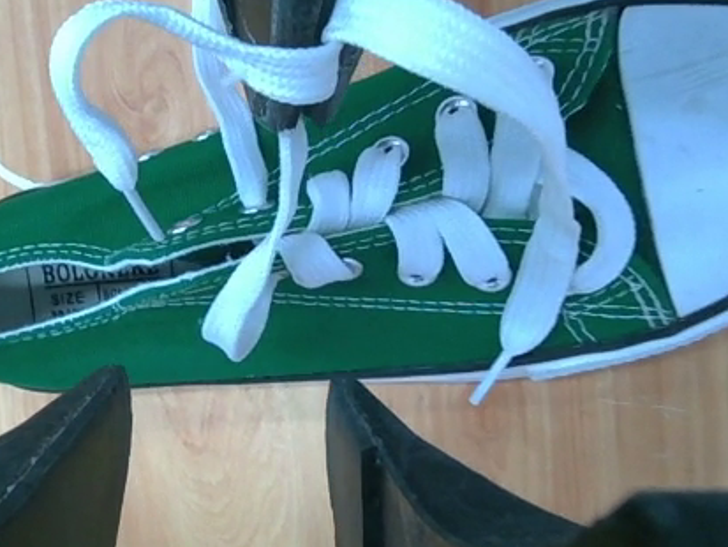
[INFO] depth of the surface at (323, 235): 170 millimetres
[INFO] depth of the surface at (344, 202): 170 millimetres
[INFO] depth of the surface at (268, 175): 185 millimetres
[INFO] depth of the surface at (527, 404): 230 millimetres
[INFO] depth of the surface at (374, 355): 204 millimetres
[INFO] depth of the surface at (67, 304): 189 millimetres
